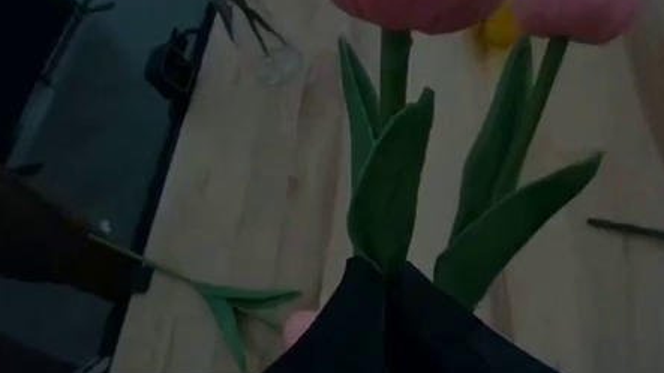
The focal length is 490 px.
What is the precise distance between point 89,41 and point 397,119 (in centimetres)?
290.3

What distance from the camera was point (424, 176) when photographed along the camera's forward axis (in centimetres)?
40.5

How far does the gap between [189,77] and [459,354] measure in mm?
566

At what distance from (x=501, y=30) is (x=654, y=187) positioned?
0.19 meters

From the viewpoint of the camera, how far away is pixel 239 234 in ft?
1.47

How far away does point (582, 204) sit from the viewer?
1.139ft

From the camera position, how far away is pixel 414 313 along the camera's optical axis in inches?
3.02

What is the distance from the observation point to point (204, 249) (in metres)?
0.45

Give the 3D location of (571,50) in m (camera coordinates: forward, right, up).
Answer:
(0.415, 0.206, 0.117)

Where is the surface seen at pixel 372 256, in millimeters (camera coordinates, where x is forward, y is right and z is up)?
(104, 9, -15)

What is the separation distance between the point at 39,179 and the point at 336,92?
6.845ft

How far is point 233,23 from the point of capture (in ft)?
1.60

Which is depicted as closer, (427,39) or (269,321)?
(269,321)

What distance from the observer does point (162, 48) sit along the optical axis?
55.6cm

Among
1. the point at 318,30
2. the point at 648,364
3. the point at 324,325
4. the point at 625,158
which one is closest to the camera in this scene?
the point at 324,325

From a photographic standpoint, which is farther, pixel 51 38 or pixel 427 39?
pixel 51 38

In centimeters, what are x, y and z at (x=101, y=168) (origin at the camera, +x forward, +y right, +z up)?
(201.1, -95.0, 7.3)

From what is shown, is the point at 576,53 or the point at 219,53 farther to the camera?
the point at 219,53

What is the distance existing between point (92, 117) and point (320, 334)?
7.983 ft

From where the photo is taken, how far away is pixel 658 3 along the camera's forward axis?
406 millimetres

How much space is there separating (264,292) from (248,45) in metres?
0.27

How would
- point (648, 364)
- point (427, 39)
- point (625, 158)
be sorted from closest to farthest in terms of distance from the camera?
1. point (648, 364)
2. point (625, 158)
3. point (427, 39)

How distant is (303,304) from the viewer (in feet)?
1.27
